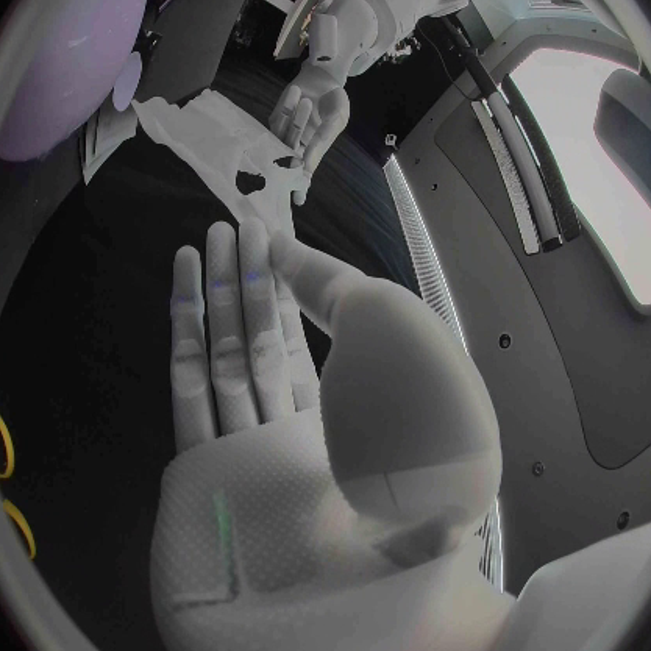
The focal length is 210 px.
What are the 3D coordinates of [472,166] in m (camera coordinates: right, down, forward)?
(1.250, -1.080, 1.321)

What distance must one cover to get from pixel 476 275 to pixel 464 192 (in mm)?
641

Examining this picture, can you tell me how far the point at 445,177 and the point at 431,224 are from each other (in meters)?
0.423

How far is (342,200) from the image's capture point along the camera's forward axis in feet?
4.364

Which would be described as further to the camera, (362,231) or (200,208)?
(362,231)

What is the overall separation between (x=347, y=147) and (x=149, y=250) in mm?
2086

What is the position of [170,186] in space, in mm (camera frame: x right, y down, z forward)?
(-568, -393, 581)

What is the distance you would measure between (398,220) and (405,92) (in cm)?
137.9

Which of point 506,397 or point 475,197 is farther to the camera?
point 475,197

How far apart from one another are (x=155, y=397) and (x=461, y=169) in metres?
2.276

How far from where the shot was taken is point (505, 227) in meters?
1.052

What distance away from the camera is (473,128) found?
51.37 inches

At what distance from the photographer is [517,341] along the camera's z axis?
910 millimetres

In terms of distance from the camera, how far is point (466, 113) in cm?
138.2

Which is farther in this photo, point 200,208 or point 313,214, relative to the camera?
point 313,214

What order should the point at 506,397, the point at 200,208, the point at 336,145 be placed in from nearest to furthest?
1. the point at 200,208
2. the point at 506,397
3. the point at 336,145

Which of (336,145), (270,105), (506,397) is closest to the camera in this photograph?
(506,397)

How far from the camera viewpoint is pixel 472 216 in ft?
4.266

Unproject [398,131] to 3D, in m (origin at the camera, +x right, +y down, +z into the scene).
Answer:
(0.933, -1.992, 2.152)

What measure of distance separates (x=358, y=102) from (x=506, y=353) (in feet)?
8.399

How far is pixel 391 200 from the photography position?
2.045 metres

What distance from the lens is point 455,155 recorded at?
4.903 ft

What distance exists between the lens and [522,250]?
93.4 centimetres
